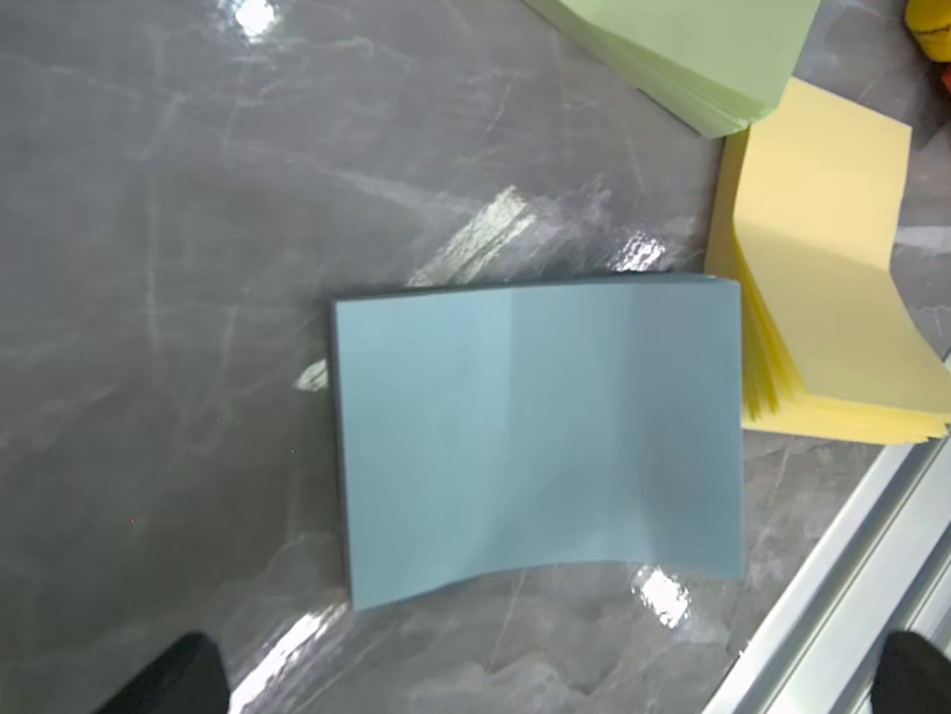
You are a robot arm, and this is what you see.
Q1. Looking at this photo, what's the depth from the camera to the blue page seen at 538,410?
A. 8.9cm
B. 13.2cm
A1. B.

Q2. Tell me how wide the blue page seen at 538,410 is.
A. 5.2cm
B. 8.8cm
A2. A.

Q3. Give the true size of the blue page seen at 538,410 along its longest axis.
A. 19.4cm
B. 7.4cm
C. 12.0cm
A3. B.

